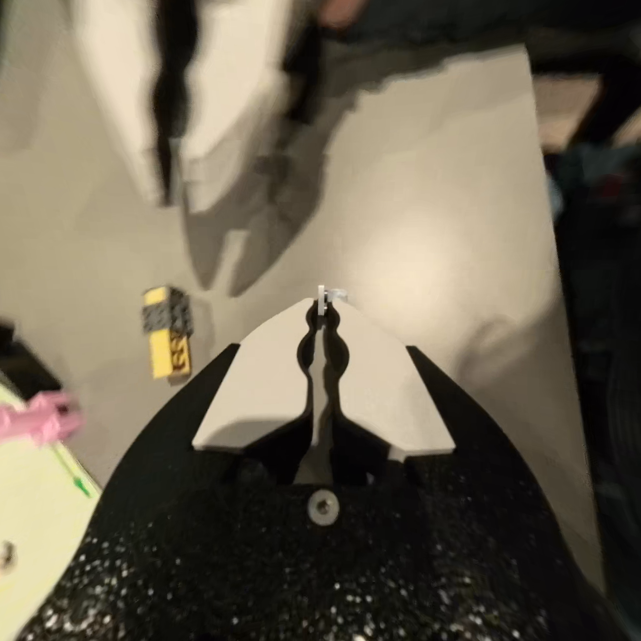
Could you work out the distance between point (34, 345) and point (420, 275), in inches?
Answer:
Roughly 9.7 inches in a straight line.
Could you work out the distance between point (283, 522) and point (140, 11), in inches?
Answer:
Roughly 5.9 inches in a straight line.
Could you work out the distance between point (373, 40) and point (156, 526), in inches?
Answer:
Roughly 10.8 inches in a straight line.
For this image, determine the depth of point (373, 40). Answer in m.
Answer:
It's about 0.185 metres away.
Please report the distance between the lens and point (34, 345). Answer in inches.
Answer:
Maybe 6.9 inches.
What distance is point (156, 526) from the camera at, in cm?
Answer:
Depth: 4.7 centimetres.
